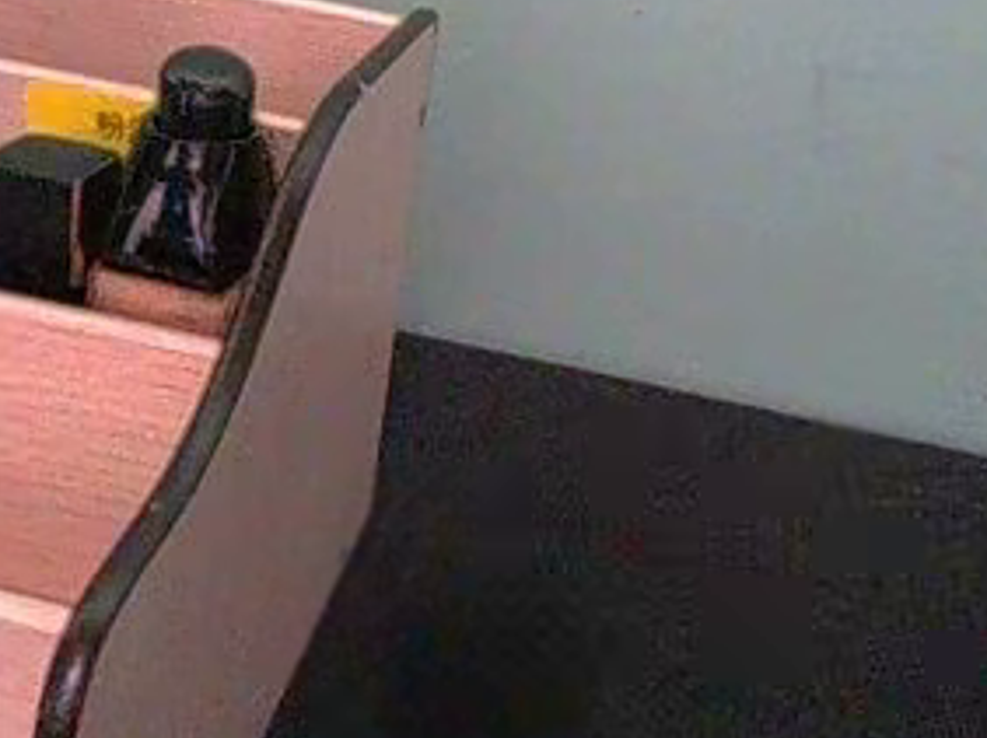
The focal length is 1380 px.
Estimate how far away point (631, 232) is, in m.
0.457
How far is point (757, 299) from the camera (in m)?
0.459
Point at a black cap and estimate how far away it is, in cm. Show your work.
Location: (208, 89)
Endpoints: (159, 92), (253, 92)
Apparent span = 253 - 159 = 94 px
Actual span: about 1.6 cm
Distance from the camera = focal length * actual span / apparent span = 1380 * 1.6 / 94 = 23.5 cm
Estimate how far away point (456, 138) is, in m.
0.452
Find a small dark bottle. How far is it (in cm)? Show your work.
Location: (201, 180)
Endpoints: (173, 282), (234, 56)
Apparent span = sqrt((234 - 173)^2 + (282 - 56)^2) = 234 px
Actual span: about 4.1 cm
Distance from the camera = focal length * actual span / apparent span = 1380 * 4.1 / 234 = 24.2 cm
